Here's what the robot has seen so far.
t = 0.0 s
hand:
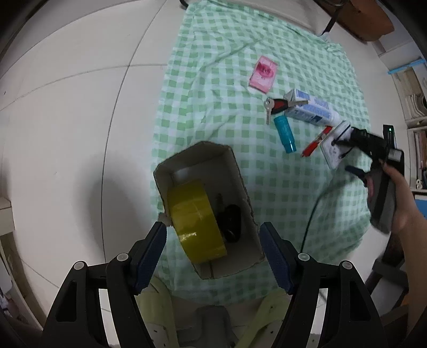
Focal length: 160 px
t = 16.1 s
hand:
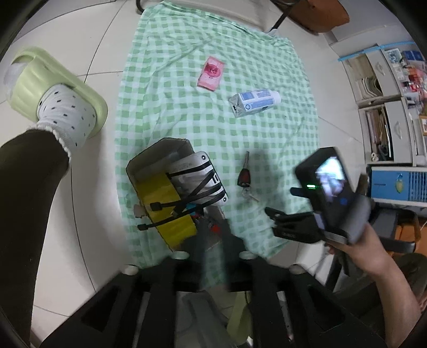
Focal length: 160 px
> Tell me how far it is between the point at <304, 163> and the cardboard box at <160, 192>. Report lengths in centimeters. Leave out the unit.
17.7
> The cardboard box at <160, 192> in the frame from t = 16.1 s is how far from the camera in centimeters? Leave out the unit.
19.3
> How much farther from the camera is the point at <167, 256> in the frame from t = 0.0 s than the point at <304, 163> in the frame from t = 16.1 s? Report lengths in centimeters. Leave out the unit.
9.5
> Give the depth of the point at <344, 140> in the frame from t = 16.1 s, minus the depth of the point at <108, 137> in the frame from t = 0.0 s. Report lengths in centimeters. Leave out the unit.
33.9
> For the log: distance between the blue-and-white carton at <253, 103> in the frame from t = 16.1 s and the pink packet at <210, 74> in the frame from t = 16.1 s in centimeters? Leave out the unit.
11.2
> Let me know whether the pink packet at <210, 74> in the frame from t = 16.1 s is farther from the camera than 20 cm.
Yes.
